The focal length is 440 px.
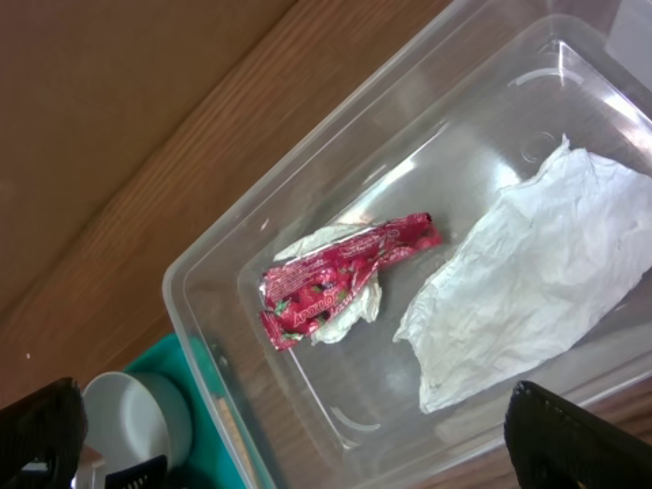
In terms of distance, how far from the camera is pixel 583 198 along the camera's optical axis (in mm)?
274

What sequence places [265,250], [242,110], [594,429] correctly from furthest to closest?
[242,110] > [265,250] > [594,429]

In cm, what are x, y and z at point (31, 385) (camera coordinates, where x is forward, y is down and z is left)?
(55.2, 18.6, 38.9)

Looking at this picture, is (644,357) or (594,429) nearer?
(594,429)

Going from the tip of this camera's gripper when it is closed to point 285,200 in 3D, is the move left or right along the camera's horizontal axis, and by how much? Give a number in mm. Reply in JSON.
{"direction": "left", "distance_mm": 22}

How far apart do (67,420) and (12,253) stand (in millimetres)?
514

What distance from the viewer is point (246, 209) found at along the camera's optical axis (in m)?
0.280

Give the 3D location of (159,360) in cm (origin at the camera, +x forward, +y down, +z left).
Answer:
(43.5, 11.8, 16.9)

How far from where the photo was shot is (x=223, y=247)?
0.306m

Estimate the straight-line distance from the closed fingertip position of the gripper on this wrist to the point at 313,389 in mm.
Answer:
279

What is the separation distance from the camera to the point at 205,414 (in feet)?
1.338

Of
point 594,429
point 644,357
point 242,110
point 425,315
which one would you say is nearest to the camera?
point 594,429

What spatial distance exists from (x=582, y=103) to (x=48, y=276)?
59.9cm

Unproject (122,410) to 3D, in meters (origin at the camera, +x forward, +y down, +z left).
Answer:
(0.449, 0.176, 0.215)

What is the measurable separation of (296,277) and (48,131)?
0.869ft

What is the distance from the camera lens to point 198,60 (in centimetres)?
39.5

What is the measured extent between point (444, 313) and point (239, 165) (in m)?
0.231

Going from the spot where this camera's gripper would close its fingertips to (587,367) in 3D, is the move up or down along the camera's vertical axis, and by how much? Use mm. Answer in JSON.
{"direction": "down", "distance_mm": 37}

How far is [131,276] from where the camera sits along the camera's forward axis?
47.5 cm

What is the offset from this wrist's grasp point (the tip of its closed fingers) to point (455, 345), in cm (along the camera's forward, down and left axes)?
(19.7, 3.1, -9.0)

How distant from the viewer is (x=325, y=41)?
37.9 cm

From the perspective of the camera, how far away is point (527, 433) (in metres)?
0.090

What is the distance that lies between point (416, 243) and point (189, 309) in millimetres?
164

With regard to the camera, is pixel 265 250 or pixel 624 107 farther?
pixel 265 250

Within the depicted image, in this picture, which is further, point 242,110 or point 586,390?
point 242,110

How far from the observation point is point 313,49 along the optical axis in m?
0.384

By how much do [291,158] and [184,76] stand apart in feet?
0.672
